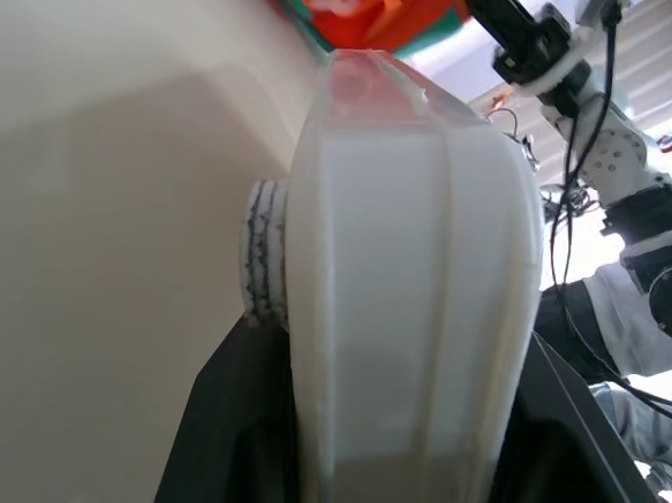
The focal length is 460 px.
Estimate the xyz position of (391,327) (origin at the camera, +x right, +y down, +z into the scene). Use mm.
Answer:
(7, 9, 56)

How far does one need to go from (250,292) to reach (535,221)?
40 mm

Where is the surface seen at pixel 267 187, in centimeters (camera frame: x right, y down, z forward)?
(-1.1, -1.0, 7.1)

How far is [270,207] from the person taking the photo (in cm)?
6.7

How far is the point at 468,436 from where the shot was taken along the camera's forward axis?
5.8 centimetres

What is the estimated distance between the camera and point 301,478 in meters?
0.06

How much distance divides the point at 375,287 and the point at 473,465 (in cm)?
2.8

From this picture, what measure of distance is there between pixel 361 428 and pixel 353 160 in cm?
3.4

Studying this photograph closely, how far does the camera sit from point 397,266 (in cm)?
5.5

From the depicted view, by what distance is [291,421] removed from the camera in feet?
0.20

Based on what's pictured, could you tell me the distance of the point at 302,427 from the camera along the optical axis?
0.200ft

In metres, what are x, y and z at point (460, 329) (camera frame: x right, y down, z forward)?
(0.015, 0.010, 0.056)

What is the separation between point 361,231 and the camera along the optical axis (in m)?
0.06

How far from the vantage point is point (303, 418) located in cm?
6.1

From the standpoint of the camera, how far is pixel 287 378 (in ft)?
0.22

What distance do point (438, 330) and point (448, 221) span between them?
0.01m
